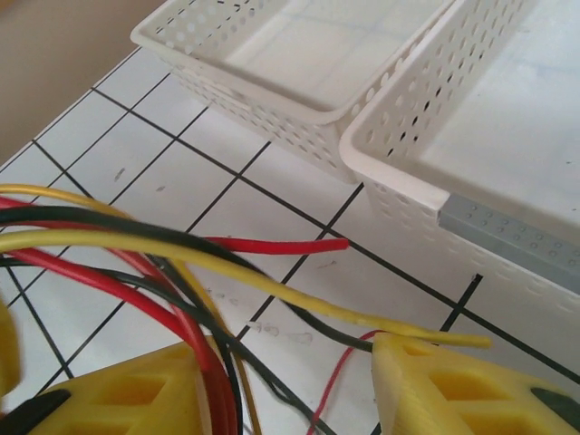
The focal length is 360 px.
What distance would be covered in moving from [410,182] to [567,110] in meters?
0.17

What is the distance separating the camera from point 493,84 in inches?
10.85

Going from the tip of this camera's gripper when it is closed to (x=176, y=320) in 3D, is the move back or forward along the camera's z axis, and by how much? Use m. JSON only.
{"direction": "back", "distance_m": 0.020}

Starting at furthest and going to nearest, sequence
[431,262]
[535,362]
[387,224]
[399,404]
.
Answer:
1. [387,224]
2. [431,262]
3. [535,362]
4. [399,404]

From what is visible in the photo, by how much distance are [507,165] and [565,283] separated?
5.12 inches

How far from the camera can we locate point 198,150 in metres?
0.35

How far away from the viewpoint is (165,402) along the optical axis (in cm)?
6.1

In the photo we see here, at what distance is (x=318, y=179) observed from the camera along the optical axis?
0.28 metres

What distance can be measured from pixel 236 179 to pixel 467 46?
0.657ft

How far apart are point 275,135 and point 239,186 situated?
0.05 meters

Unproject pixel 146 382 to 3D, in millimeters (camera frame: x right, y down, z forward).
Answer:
(-29, 32, 71)

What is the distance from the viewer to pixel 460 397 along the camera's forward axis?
71 mm

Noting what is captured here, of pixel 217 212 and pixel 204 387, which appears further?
pixel 217 212

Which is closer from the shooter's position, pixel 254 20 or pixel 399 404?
pixel 399 404

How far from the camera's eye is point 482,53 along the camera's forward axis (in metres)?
0.27

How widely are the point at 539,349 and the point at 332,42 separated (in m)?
0.32

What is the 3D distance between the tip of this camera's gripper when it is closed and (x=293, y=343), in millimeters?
140

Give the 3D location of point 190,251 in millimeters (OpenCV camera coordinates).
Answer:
(-19, 6, 67)

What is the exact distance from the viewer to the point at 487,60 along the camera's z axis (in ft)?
0.91

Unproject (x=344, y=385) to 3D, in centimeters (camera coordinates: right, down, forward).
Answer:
(3.2, 9.5, 20.5)

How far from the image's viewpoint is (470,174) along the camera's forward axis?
24.4 centimetres

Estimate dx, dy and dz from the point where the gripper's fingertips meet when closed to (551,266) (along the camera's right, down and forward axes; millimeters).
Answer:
(95, -17, 39)

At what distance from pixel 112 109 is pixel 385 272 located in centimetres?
38.0

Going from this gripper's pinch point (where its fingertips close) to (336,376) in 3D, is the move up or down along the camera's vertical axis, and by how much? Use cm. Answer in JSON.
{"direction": "down", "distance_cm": 5.7}

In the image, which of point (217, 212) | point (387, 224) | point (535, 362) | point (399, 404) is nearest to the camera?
point (399, 404)

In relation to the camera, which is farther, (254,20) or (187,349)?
(254,20)

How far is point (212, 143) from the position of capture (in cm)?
34.4
